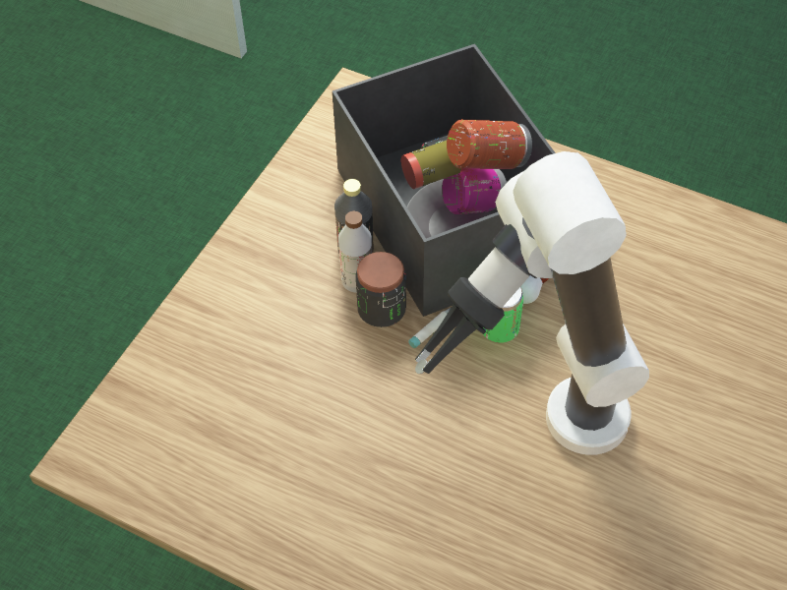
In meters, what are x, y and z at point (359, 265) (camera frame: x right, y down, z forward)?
(-0.060, -0.051, 2.064)

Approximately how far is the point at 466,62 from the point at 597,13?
5.776 ft

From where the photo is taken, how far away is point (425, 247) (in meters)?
1.979

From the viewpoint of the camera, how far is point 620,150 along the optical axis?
11.529ft

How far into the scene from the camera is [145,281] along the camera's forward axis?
3244mm

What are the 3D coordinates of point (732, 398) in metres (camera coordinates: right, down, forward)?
(0.591, 0.181, 2.035)

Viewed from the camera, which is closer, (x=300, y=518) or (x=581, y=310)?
(x=581, y=310)

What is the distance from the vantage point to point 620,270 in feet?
7.223

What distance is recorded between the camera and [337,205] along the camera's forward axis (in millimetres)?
2125

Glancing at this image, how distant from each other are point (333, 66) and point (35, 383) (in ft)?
4.604

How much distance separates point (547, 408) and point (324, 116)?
2.744 ft

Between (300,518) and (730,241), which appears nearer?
(300,518)

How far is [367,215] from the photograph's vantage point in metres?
2.127

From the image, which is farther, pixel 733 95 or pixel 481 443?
pixel 733 95

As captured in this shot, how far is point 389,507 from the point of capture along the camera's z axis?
1920 millimetres

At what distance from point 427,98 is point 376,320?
1.594 ft

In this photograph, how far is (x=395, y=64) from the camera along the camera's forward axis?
12.289ft
